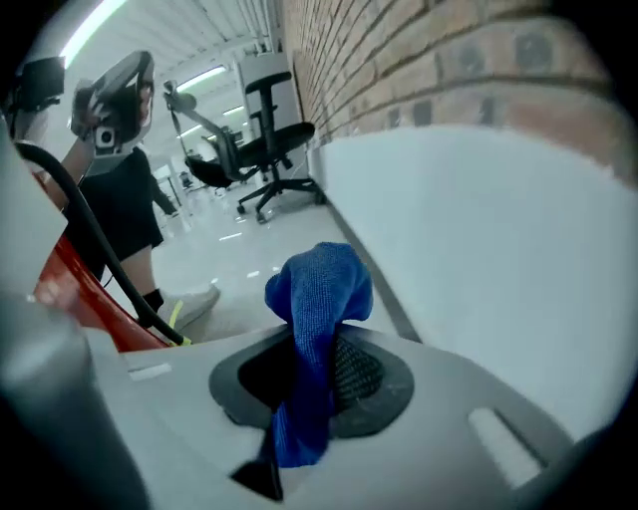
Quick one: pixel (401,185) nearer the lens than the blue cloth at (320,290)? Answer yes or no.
no
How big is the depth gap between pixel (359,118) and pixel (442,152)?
18.6cm behind.
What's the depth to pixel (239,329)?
Somewhere near 31.0cm.
